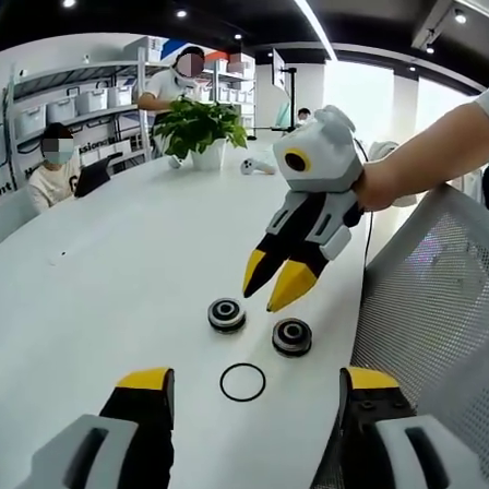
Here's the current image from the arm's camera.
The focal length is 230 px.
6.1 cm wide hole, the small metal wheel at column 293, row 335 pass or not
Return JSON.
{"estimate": true}
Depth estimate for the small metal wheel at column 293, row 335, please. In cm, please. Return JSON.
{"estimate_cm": 23}
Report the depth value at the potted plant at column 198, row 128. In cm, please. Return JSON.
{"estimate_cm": 69}
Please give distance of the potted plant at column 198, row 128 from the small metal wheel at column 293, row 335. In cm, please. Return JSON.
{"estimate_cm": 78}
